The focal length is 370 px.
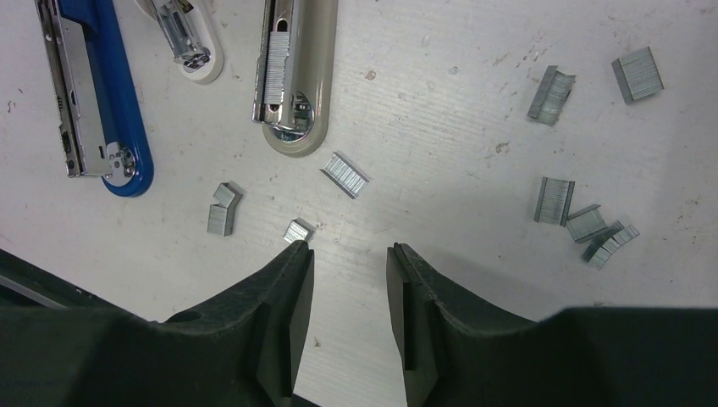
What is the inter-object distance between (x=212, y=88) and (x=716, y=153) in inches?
10.19

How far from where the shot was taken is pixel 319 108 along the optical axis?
201mm

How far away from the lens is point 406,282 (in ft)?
0.334

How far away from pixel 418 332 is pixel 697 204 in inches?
6.41

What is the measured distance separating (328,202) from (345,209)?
11 millimetres

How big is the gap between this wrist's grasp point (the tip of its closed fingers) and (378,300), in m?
0.070

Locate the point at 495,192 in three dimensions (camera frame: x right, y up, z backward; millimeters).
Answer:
(71, 5, -186)

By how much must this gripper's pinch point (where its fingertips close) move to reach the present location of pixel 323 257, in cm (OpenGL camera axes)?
(-1.6, -1.3, -6.3)

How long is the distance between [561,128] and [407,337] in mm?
134

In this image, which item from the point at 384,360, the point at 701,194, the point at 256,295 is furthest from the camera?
the point at 384,360

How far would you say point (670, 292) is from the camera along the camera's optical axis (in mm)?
170

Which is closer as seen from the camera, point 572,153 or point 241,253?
point 572,153

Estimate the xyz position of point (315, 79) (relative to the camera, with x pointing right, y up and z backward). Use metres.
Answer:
(-0.022, 0.067, -0.199)

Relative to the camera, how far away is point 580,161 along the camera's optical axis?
175mm

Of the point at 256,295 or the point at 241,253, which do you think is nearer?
the point at 256,295

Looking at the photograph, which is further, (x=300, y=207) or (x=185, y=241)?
(x=185, y=241)

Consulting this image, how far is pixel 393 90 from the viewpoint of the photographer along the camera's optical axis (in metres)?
0.195

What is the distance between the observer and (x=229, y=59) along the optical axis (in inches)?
8.57

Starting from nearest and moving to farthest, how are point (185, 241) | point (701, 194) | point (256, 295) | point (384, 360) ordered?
1. point (256, 295)
2. point (701, 194)
3. point (384, 360)
4. point (185, 241)

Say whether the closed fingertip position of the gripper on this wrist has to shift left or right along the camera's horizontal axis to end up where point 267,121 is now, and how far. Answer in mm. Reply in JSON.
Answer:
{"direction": "left", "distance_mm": 41}

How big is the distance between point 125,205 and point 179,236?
0.047 metres

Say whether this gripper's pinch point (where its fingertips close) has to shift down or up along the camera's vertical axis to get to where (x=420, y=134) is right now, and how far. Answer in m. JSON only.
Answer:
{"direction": "up", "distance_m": 0.054}

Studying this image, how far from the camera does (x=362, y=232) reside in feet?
0.675

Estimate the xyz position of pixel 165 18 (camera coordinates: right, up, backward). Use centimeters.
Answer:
(-10.9, 10.5, -20.7)

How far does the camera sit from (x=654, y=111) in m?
0.165

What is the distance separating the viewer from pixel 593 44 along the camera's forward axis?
169 millimetres

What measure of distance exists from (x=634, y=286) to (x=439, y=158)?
111mm
